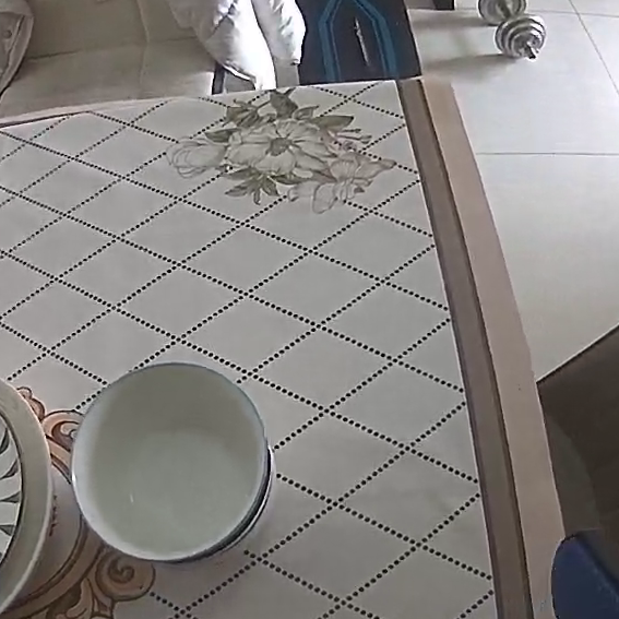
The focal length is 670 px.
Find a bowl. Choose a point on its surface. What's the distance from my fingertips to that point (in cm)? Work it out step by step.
Where the fingertips would meet: pixel (275, 524), depth ≈ 12.9 cm
Bowl: pixel (169, 463), depth ≈ 41.7 cm
Forward = object depth - fingertip depth = 41.7 - 12.9 = 28.8 cm
Right of the fingertips ≈ -6.5 cm
Down from the fingertips ≈ 4.2 cm
Straight-line distance = √(forward² + right² + down²) = √(28.8² + (-6.5)² + 4.2²) = 29.8 cm
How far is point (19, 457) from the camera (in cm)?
43.4
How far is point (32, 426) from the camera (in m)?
0.436
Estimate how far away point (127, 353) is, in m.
0.510
